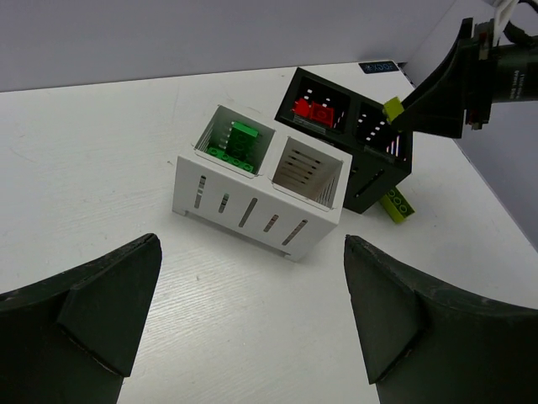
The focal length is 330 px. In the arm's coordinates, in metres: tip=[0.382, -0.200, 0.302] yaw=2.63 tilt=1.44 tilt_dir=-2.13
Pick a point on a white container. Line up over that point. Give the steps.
White container: at (284, 205)
Going straight down, the gripper lands at: (187, 341)
Offset right in the image ≈ 0.078 m
Offset up in the image ≈ 0.125 m
Image right, in the arm's axes = (cos(yaw), sin(yaw)) = (cos(2.63), sin(2.63)) = (-0.872, 0.490)
Image up, in the arm's axes = (-sin(yaw), cos(yaw)) = (-0.490, -0.872)
Move = offset right · image right + offset up · image up = 0.078 · (-0.872, 0.490) + 0.125 · (-0.490, -0.872) = (-0.129, -0.071) m
Goal = tip + move = (0.382, -0.200) + (-0.129, -0.071) = (0.253, -0.271) m
Distance to move = √((-0.129)² + (-0.071)²) = 0.147 m
Lined up before moving (within 0.02 m)? 0.147 ≥ 0.02, so no
